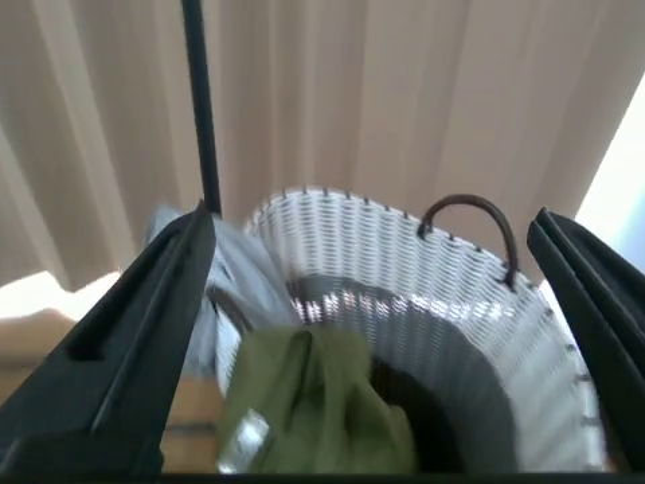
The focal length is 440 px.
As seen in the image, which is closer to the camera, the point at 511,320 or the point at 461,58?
the point at 511,320

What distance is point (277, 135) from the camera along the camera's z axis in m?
0.881

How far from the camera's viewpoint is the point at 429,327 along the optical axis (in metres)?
0.659

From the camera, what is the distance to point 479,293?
0.563m

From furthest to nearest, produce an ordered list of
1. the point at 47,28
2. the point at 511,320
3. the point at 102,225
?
the point at 102,225, the point at 47,28, the point at 511,320

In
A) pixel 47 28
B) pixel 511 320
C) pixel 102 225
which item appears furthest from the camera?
pixel 102 225

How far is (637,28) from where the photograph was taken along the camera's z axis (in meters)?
0.687

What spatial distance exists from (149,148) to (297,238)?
383mm

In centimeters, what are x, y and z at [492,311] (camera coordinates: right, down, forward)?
(21.5, 8.7, 54.4)

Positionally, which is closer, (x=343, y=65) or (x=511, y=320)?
(x=511, y=320)

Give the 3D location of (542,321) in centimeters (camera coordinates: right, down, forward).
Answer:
(24.2, 8.8, 46.9)

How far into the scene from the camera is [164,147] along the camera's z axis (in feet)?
2.830

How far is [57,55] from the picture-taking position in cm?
74.2

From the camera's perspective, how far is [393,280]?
2.254 ft

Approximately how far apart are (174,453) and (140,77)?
2.132 feet

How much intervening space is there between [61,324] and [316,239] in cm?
62.7

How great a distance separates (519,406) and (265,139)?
649mm

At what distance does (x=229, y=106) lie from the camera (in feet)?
2.726

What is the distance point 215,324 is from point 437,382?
379 mm

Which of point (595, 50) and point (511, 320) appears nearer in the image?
point (511, 320)

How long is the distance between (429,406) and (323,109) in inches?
22.71

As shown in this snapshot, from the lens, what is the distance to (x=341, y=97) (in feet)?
2.817

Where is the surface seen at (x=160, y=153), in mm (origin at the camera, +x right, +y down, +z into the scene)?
(-316, -173, 872)
